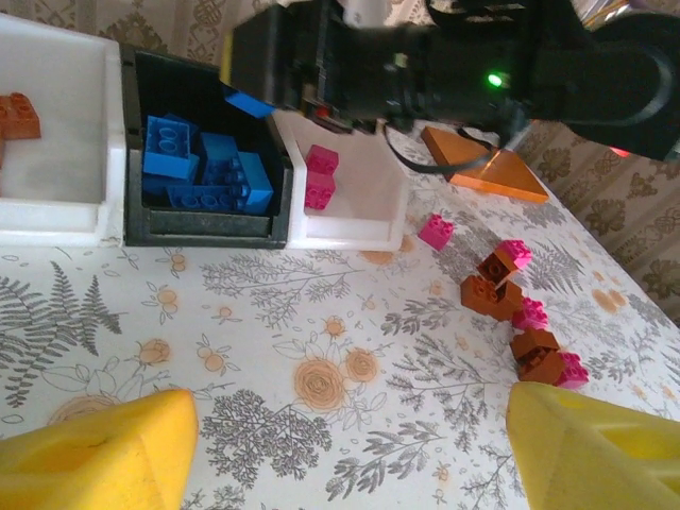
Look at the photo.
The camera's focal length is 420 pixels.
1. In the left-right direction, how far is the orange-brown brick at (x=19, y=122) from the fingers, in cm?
left 25.8
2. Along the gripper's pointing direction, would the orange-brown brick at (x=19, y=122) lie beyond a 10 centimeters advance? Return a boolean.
true
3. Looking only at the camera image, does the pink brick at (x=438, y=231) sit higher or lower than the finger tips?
higher
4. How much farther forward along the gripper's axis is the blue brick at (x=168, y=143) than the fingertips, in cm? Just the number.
25.7
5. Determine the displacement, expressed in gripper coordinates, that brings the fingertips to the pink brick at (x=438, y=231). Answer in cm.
right 10.5, then down 11.0, then forward 37.0
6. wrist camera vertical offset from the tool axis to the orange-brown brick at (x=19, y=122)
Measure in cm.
up 2.5
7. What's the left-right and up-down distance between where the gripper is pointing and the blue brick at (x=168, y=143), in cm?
left 13.9, then up 1.0
